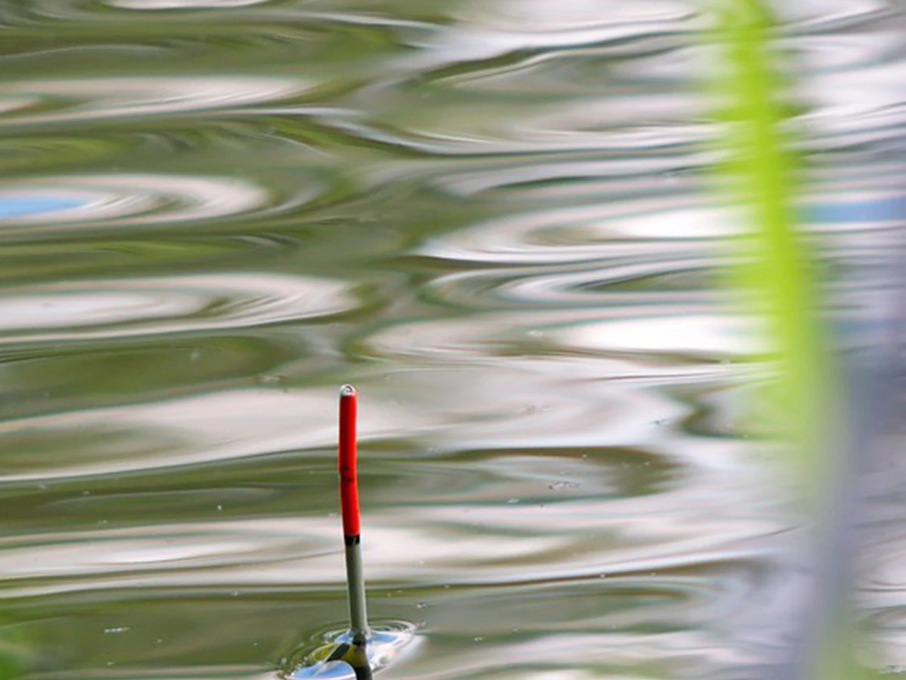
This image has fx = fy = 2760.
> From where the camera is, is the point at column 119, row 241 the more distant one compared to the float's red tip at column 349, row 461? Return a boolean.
true
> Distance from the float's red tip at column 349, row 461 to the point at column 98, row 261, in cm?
38.7 cm
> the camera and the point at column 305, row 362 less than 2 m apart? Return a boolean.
true
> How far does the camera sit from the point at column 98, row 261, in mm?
1166 mm
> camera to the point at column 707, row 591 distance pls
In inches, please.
35.8 in
